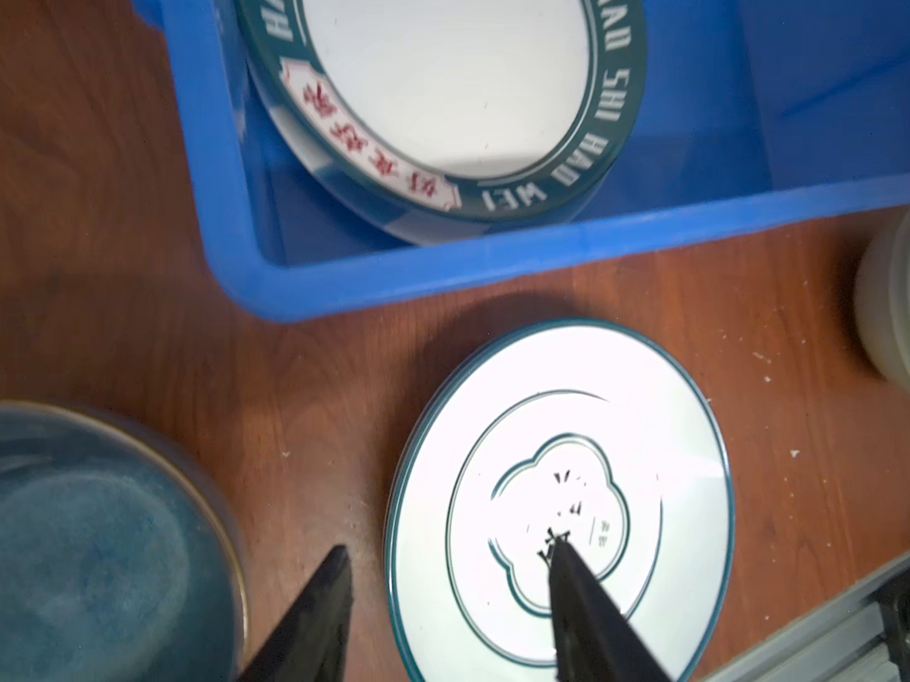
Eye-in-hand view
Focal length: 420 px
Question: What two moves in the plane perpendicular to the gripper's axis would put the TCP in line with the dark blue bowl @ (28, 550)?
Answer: Left: 16.1cm, down: 5.6cm

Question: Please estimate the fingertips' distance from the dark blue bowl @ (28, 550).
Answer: Around 17.6cm

